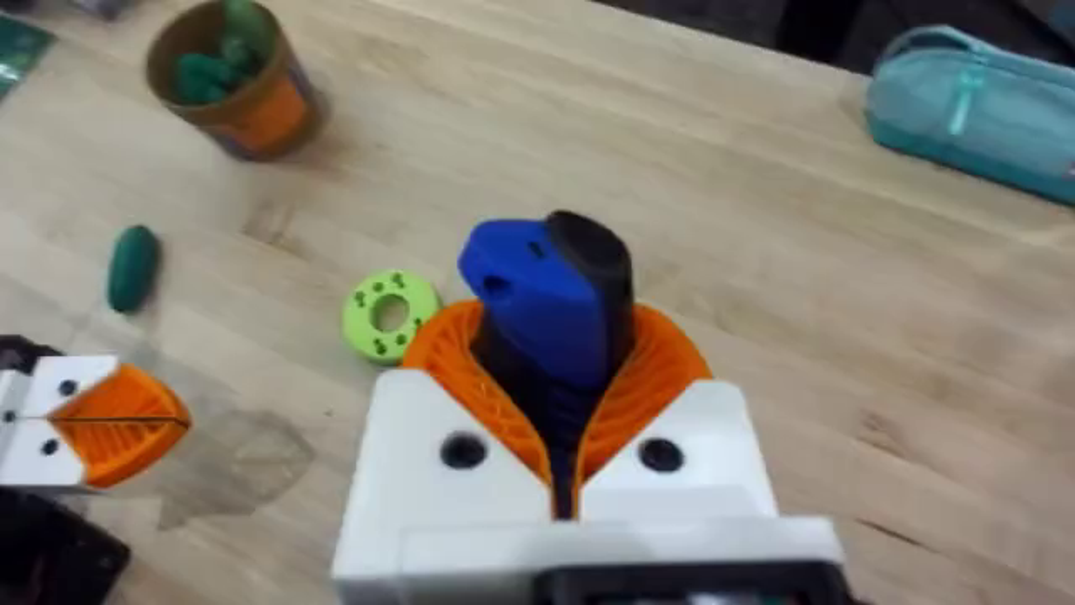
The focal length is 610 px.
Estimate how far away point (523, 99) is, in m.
0.655
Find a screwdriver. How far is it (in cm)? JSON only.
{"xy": [538, 294], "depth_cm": 14.1}
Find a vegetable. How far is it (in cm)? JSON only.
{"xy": [133, 266], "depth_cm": 59.7}
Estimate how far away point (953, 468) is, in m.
0.480
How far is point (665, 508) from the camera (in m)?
0.106
